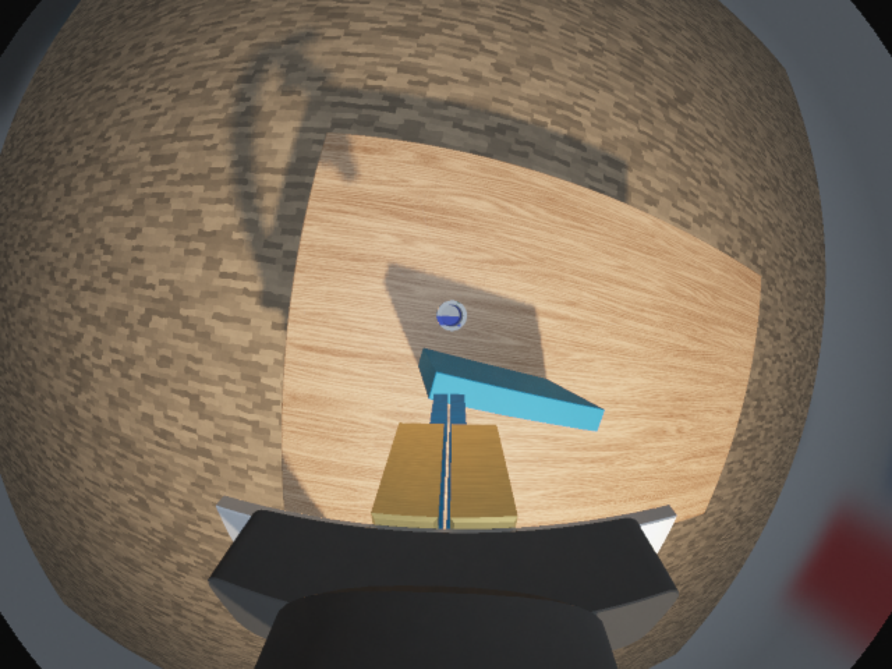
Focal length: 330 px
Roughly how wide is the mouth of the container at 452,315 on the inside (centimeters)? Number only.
2.8
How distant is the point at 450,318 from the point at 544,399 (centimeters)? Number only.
17.4
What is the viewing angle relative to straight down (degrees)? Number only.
10
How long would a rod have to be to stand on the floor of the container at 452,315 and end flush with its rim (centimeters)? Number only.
1.9
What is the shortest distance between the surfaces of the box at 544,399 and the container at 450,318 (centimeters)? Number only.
3.1
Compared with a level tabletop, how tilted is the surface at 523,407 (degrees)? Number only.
0
